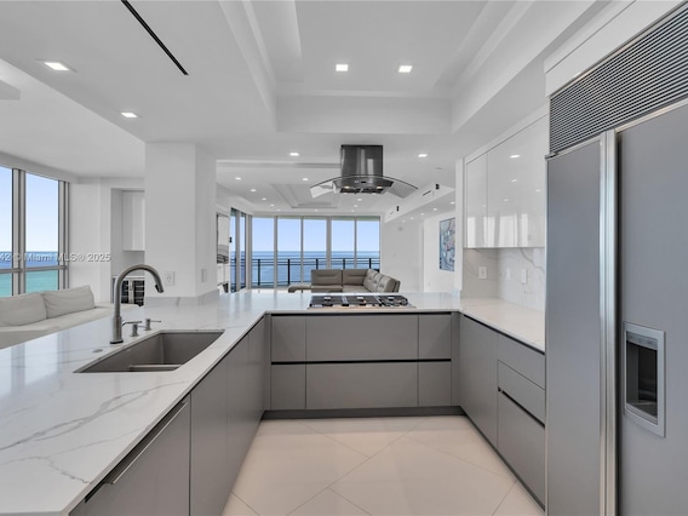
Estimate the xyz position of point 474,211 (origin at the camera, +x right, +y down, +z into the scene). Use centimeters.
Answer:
(118, -42, 322)

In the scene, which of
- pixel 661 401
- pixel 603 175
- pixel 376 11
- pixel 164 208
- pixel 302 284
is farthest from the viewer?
pixel 302 284

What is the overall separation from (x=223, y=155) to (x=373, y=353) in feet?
7.58

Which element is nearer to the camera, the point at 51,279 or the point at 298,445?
the point at 298,445

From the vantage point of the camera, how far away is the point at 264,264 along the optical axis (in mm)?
10937

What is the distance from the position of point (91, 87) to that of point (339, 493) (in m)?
2.65

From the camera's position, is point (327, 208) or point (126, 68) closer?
point (126, 68)

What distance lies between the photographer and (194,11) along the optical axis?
1.41 metres

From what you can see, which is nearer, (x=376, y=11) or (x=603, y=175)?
(x=603, y=175)

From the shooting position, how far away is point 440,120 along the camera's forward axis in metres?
2.75

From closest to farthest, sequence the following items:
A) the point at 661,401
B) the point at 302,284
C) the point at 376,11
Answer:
the point at 661,401 → the point at 376,11 → the point at 302,284

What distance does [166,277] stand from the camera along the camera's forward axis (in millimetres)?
2977

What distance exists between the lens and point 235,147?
3.15 metres

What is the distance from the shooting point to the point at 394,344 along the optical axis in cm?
277

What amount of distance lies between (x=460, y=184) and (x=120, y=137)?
3884 millimetres

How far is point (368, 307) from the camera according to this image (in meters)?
2.86

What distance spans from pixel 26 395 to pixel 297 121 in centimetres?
226

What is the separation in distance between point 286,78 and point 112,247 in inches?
229

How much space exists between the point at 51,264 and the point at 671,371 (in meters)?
8.02

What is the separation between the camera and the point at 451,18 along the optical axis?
5.69 feet

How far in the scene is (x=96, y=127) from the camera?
3.82m

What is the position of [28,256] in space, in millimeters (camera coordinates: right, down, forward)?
(-5088, -30, 5724)

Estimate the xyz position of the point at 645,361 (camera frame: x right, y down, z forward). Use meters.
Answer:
(0.94, 0.32, 1.12)
